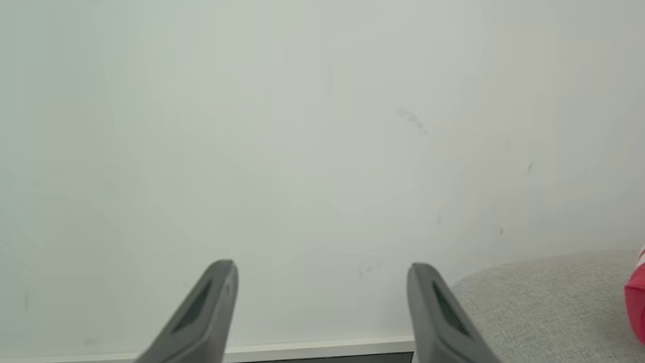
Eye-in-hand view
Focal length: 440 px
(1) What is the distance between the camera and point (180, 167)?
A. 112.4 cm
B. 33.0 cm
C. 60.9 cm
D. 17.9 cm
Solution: C
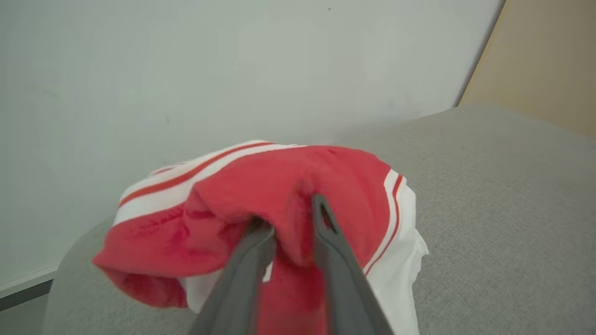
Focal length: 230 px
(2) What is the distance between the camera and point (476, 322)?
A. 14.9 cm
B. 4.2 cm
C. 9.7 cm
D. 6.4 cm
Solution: A
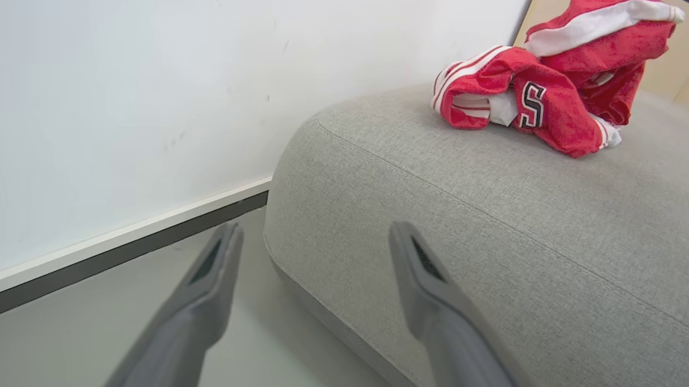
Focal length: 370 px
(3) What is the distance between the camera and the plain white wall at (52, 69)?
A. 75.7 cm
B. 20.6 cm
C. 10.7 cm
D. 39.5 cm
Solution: D
